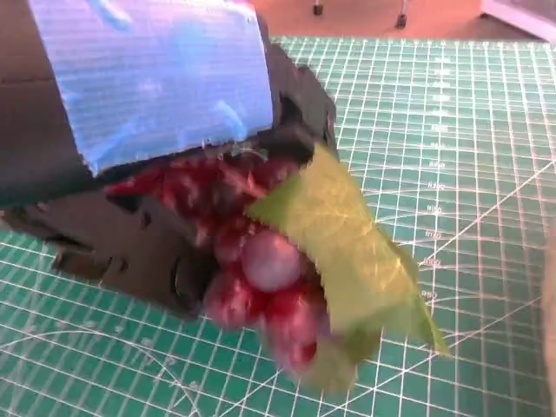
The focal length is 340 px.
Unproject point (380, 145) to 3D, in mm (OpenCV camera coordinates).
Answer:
(63, -39, 206)

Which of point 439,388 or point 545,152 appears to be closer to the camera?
point 439,388

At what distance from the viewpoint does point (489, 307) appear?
0.466ft

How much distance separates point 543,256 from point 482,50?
0.576ft

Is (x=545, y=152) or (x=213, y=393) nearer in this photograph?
(x=213, y=393)

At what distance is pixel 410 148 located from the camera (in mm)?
202

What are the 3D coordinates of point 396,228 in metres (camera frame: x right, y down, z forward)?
(0.060, 0.009, 0.170)

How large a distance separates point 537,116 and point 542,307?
0.419 feet

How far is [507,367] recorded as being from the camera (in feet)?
0.420

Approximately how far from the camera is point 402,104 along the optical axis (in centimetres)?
22.6

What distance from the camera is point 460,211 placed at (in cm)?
17.2

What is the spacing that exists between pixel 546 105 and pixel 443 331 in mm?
169

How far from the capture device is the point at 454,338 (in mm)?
136

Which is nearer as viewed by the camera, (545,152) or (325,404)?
(325,404)

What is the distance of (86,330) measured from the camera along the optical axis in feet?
0.510

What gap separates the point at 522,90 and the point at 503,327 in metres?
0.167

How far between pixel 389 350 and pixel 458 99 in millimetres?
174

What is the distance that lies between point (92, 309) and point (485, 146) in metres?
0.228

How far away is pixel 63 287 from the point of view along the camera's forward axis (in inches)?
6.70

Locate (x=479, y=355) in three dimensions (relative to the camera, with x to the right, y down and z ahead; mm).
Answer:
(79, 56, 131)

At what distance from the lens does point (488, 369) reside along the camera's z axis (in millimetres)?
128
